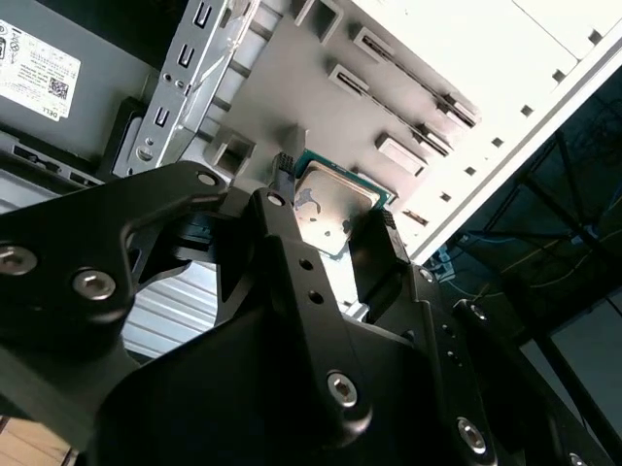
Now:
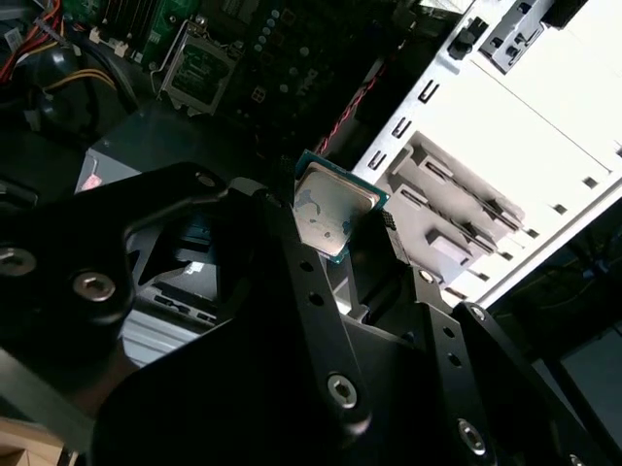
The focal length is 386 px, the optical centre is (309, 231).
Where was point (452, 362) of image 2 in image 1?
on the gripper
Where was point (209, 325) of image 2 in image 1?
hidden
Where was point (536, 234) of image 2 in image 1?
[501, 142]
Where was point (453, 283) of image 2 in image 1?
[411, 205]
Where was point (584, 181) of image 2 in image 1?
[550, 74]
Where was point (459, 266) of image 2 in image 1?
[414, 180]
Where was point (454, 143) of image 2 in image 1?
[399, 22]
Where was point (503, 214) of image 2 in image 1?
[457, 105]
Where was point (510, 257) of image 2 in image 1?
[473, 172]
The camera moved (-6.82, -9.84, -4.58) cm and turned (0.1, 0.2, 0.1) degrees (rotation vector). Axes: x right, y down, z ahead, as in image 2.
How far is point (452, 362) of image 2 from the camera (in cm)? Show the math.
Same point in image 1: it moves with the camera, so can't triangulate
Depth by eye ≈ 8.7 cm
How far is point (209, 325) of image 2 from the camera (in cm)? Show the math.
Same point in image 1: hidden, so can't triangulate
Depth by eye ≈ 29.6 cm
